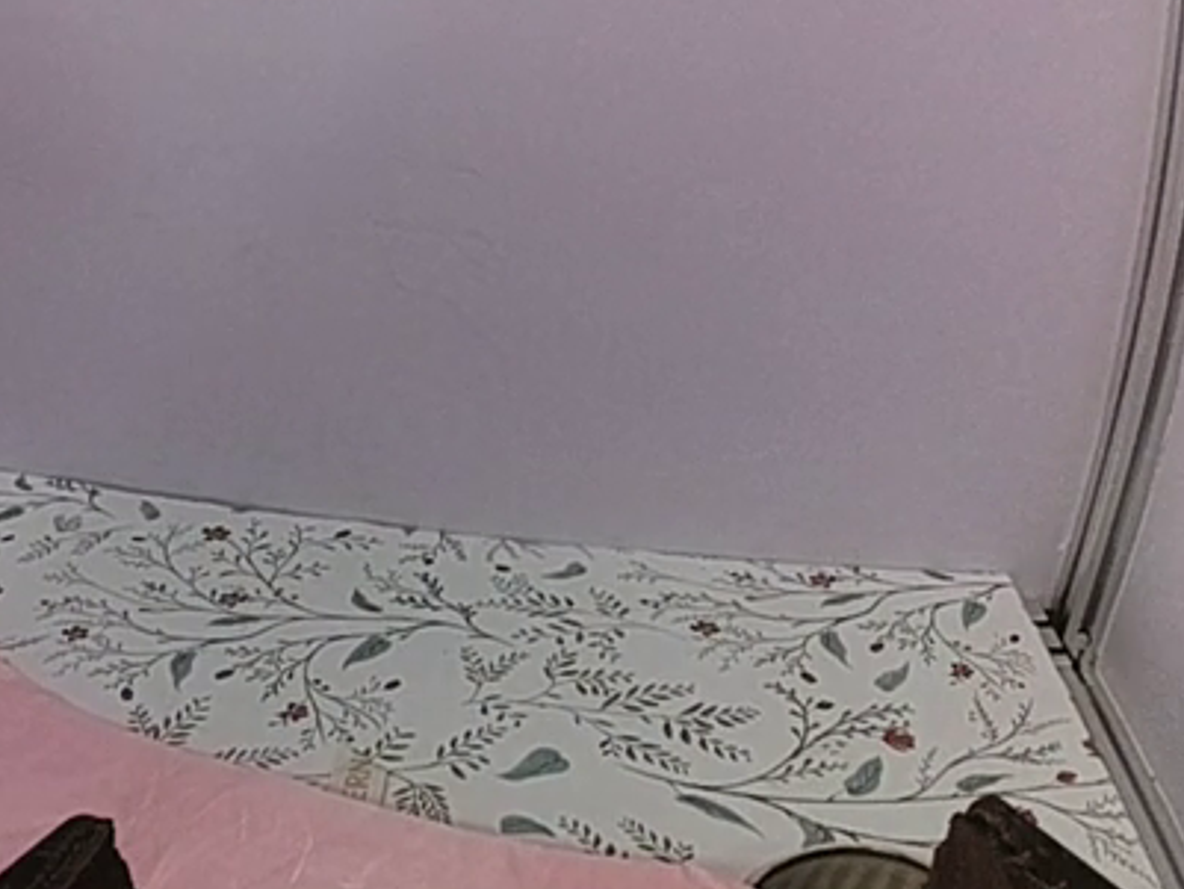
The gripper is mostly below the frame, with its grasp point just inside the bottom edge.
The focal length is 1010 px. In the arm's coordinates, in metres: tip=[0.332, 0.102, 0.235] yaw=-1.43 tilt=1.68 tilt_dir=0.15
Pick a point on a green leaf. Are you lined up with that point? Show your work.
Green leaf: at (547, 763)
Where the gripper would land if it went straight down: below the picture
Gap right in the picture ≈ 0.014 m
Gap up in the picture ≈ 0.269 m
Picture right, in the arm's axes = (cos(yaw), sin(yaw)) = (cos(-1.43), sin(-1.43)) = (0.140, -0.990)
Picture up, in the arm's axes = (-sin(yaw), cos(yaw)) = (0.990, 0.140)
Move = gap right * picture right + gap up * picture up = 0.014 * (0.140, -0.990) + 0.269 * (0.990, 0.140) = (0.268, 0.024) m
New position = tip + move = (0.332, 0.102) + (0.268, 0.024) = (0.600, 0.126) m
Distance to move = sqrt(0.268^2 + 0.024^2) = 0.269 m
Lined up (within 0.02 m)? 0.269 >= 0.02, so no
